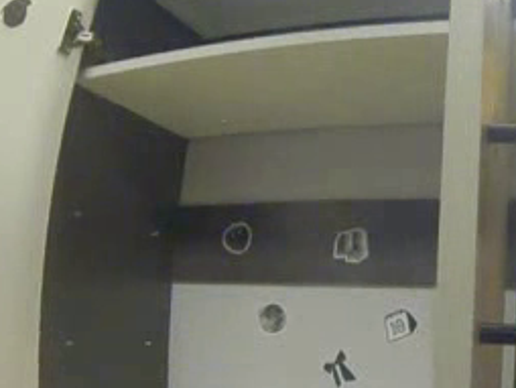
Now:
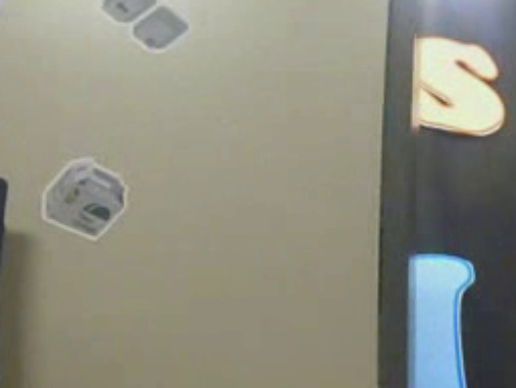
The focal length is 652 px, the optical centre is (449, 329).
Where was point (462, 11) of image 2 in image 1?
out of view
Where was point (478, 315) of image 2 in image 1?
out of view
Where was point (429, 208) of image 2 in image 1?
out of view
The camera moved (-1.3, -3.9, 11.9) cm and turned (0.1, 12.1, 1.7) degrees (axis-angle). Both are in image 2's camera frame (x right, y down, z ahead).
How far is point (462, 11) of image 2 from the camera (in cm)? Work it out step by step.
Match in image 1: out of view, so can't triangulate
Depth ≈ 111.1 cm
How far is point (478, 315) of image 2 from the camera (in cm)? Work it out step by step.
Match in image 1: out of view, so can't triangulate
Depth ≈ 98.8 cm
